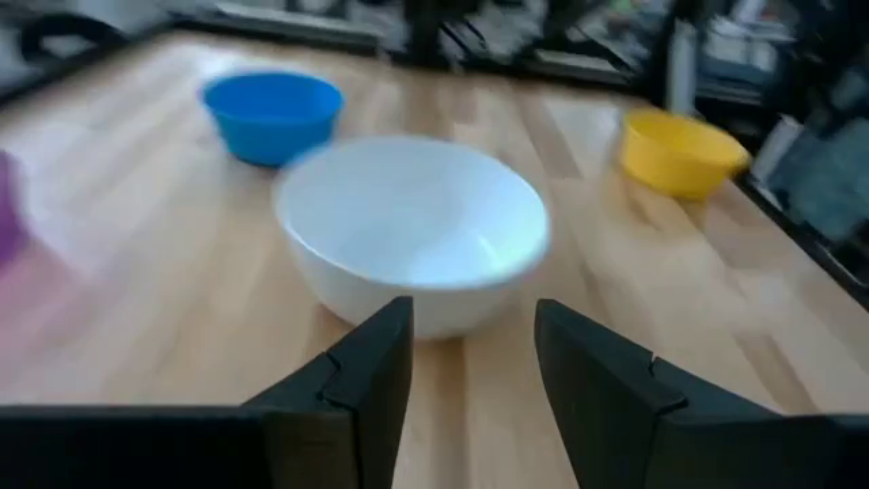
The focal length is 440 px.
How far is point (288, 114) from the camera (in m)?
0.449
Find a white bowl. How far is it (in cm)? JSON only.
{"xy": [414, 231], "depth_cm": 32.6}
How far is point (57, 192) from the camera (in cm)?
32.0
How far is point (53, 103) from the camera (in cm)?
42.5
